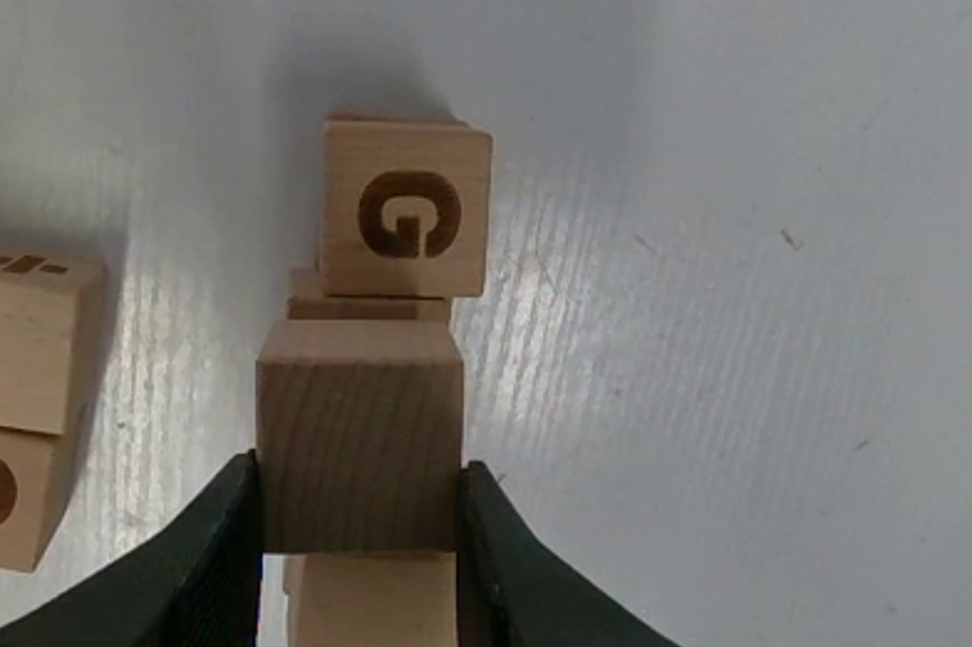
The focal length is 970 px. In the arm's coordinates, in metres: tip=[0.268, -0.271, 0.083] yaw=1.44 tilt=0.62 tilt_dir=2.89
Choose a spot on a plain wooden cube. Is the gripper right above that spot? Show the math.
Plain wooden cube: pixel (360, 410)
Where the gripper would land: (362, 476)
Error right in the picture: about 0.000 m
Error up in the picture: about 0.010 m
Picture right, in the arm's axes = (cos(yaw), sin(yaw)) = (cos(1.44), sin(1.44)) = (0.130, 0.991)
Picture up, in the arm's axes = (-sin(yaw), cos(yaw)) = (-0.991, 0.130)
Move = error right * picture right + error up * picture up = 0.000 * (0.130, 0.991) + 0.010 * (-0.991, 0.130) = (-0.010, 0.001) m
Target = tip + move = (0.268, -0.271) + (-0.010, 0.001) = (0.258, -0.270) m
Length of the move = sqrt((-0.010)^2 + 0.001^2) = 0.010 m
Lined up (within 0.02 m)? 0.010 < 0.02, so yes
